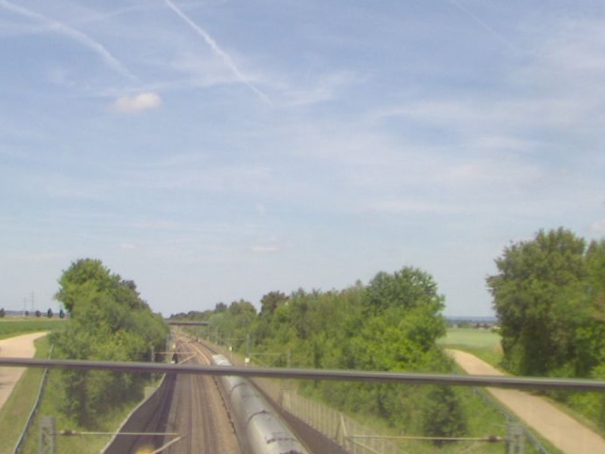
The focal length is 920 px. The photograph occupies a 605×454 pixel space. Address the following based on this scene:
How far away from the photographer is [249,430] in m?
5.57

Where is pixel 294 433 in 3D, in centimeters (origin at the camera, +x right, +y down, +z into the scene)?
(-6, 120, 555)

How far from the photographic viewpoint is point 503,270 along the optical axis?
6730 centimetres

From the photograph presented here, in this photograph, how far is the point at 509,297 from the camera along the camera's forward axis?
64.8 metres

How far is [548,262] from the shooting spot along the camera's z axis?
207 feet

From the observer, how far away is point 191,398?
5790 mm

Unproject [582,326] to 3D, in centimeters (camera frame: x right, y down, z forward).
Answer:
(1567, 562, 5585)

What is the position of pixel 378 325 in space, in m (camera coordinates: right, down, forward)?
(5.84, 7.80, 76.55)

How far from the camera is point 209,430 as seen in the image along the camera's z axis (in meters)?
5.65

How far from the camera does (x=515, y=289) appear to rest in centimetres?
6450

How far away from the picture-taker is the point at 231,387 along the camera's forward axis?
570 cm

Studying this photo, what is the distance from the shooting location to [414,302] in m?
81.9

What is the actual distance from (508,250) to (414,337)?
8469mm
